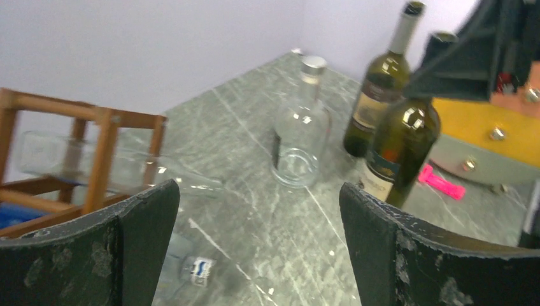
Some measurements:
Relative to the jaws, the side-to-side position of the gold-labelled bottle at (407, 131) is 0.166 meters right.
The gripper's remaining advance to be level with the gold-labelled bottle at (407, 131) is 0.143 meters.
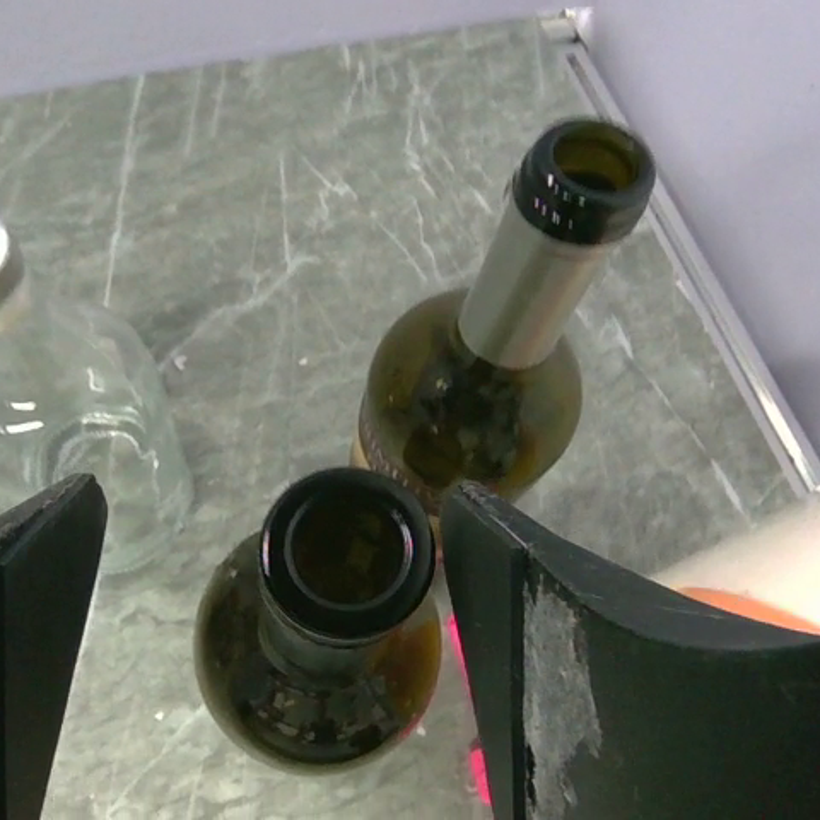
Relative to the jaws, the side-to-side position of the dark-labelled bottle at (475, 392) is 0.059 meters right.
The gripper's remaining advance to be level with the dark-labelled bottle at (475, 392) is 0.068 meters.
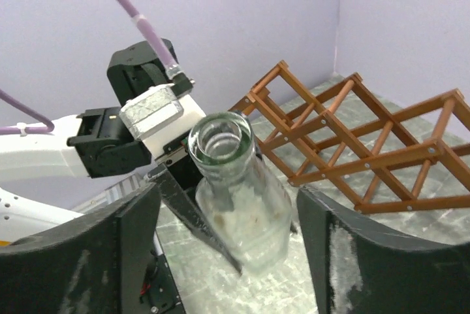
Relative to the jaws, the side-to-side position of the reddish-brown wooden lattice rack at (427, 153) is 0.261 meters right.
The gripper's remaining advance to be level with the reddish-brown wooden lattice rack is 0.168 meters.
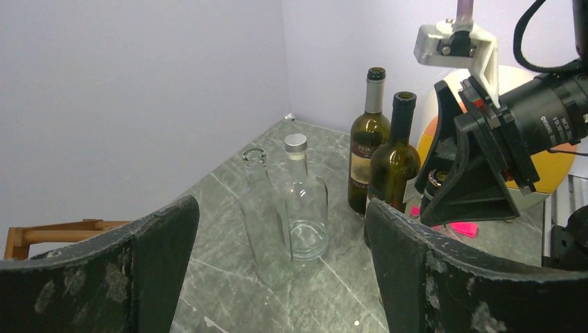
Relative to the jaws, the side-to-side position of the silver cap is 0.006 meters right.
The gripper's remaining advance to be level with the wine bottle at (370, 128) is 0.294 meters.
